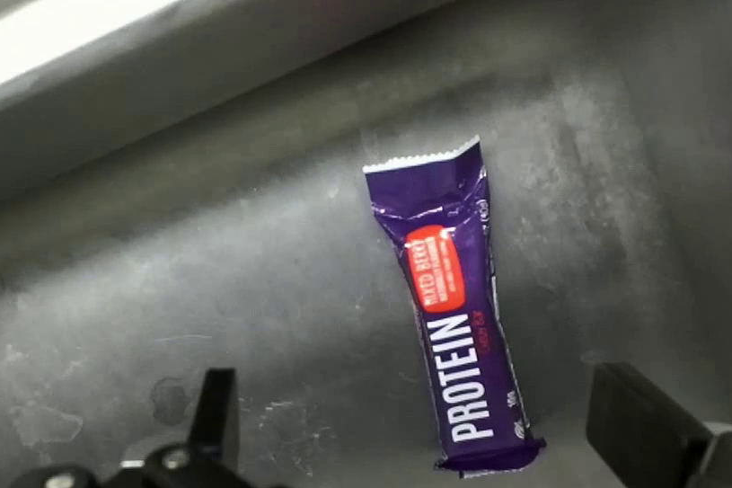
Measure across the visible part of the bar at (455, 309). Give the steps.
Actual size ≈ 14.0 cm
Endpoints: (421, 157), (493, 471)
Apparent size = √((493 − 421)² + (471 − 157)²) = 322 px
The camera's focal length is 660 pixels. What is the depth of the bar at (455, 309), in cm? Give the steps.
Depth = focal length × actual size ÷ apparent size = 660 × 14.0 ÷ 322 = 28.7 cm
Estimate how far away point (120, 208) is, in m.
0.297
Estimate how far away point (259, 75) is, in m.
0.256
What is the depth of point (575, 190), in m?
0.273
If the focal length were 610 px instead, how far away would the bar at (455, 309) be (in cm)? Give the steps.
Depth = focal length × actual size ÷ apparent size = 610 × 14.0 ÷ 322 = 26.5 cm
